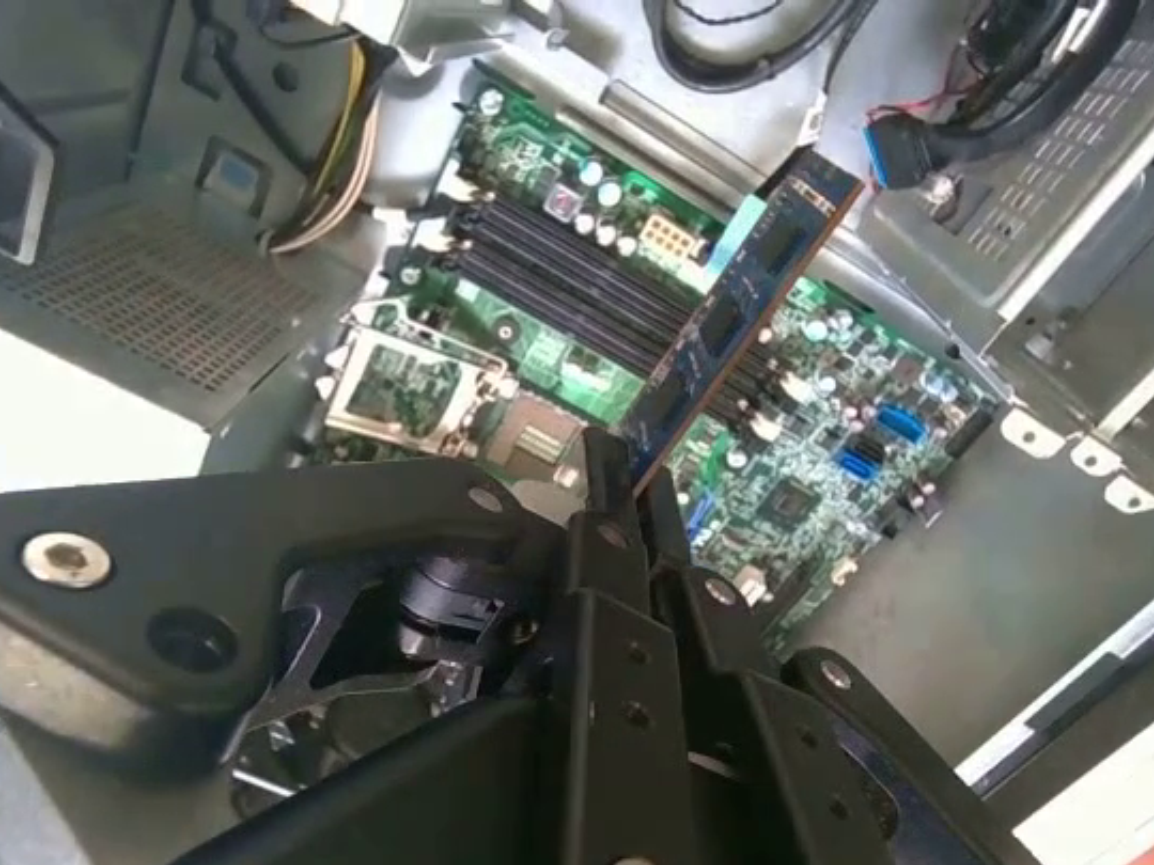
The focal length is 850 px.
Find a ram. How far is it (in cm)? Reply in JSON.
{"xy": [742, 291], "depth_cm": 14.0}
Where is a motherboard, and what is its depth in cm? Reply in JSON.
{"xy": [802, 470], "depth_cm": 37.2}
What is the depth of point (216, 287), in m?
0.279
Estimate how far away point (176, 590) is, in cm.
7.3
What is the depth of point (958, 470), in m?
0.361
